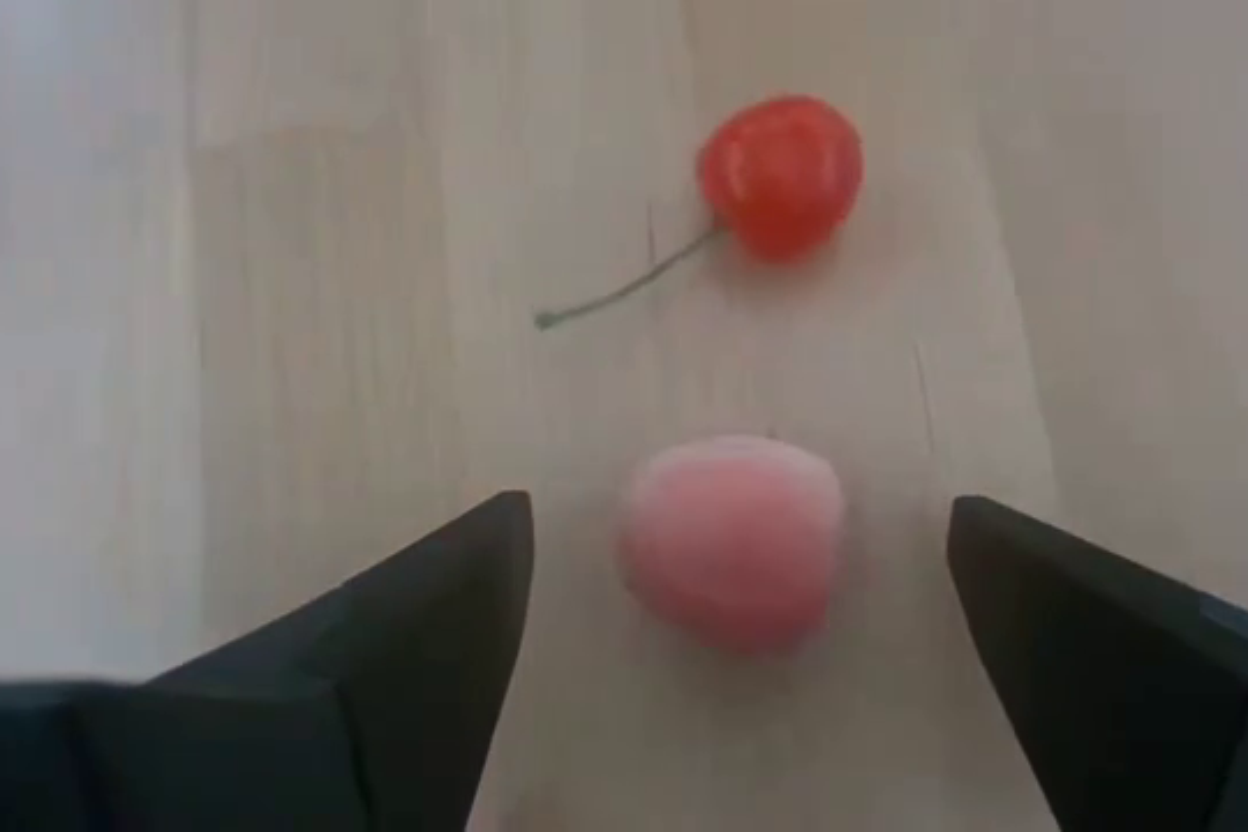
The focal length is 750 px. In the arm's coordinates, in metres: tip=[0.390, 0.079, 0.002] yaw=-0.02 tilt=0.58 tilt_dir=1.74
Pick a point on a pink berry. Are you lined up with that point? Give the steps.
Pink berry: pixel (736, 507)
Where the gripper would land: (757, 544)
Error right in the picture ~ -0.003 m
Error up in the picture ~ 0.005 m
Picture right, in the arm's axes = (cos(yaw), sin(yaw)) = (cos(-0.02), sin(-0.02)) = (1.000, -0.020)
Picture up, in the arm's axes = (-sin(yaw), cos(yaw)) = (0.020, 1.000)
Move = error right * picture right + error up * picture up = -0.003 * (1.000, -0.020) + 0.005 * (0.020, 1.000) = (-0.003, 0.005) m
Goal = tip + move = (0.390, 0.079) + (-0.003, 0.005) = (0.387, 0.084) m
Length of the move = sqrt((-0.003)**2 + 0.005**2) = 0.006 m
Lined up (within 0.02 m)? 0.006 < 0.02, so yes
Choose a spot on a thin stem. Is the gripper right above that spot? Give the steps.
Thin stem: pixel (546, 320)
Where the gripper would land: (757, 544)
Error right in the picture ~ -0.037 m
Error up in the picture ~ 0.038 m
Picture right, in the arm's axes = (cos(yaw), sin(yaw)) = (cos(-0.02), sin(-0.02)) = (1.000, -0.020)
Picture up, in the arm's axes = (-sin(yaw), cos(yaw)) = (0.020, 1.000)
Move = error right * picture right + error up * picture up = -0.037 * (1.000, -0.020) + 0.038 * (0.020, 1.000) = (-0.036, 0.039) m
Goal = tip + move = (0.390, 0.079) + (-0.036, 0.039) = (0.354, 0.118) m
Length of the move = sqrt((-0.036)**2 + 0.039**2) = 0.053 m
Lined up (within 0.02 m)? 0.053 >= 0.02, so no
